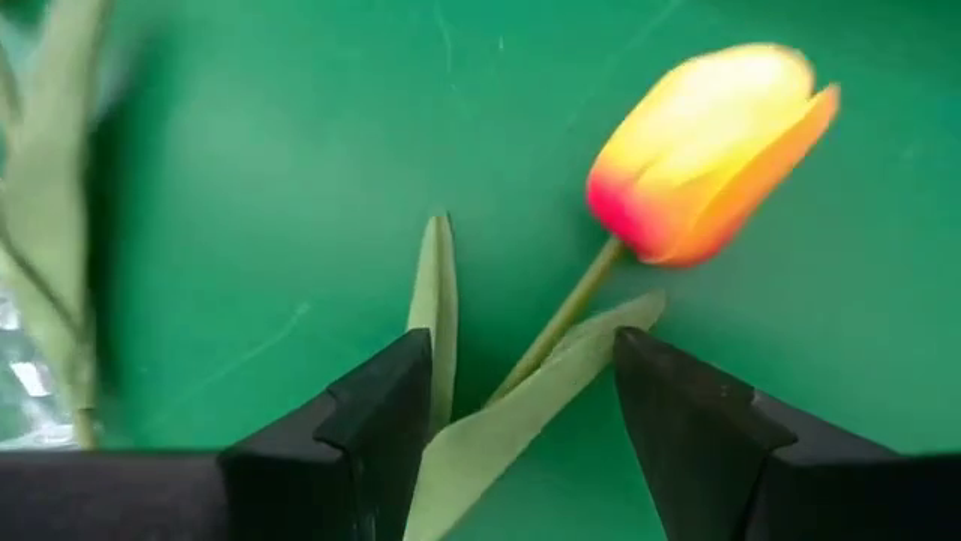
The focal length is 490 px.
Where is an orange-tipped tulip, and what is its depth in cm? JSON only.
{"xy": [723, 128], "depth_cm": 8.4}
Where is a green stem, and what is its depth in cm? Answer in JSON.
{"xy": [565, 316], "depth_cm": 11.8}
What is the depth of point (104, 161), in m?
0.134
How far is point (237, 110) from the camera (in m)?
0.132
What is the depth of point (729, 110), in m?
0.084
